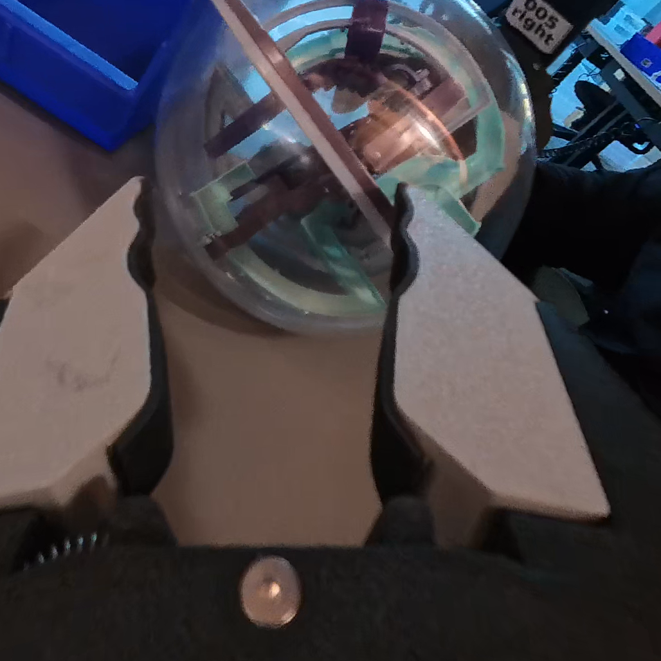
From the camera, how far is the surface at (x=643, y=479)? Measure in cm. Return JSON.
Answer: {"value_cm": 7.3}
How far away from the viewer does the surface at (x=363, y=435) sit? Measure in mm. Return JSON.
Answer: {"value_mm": 254}
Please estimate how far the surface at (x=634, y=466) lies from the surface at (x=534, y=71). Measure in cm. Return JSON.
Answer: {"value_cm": 32.3}
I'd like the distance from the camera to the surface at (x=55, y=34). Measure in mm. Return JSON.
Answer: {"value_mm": 200}
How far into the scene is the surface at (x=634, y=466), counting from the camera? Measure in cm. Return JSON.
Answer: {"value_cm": 7.4}
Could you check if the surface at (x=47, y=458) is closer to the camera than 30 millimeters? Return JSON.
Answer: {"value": false}
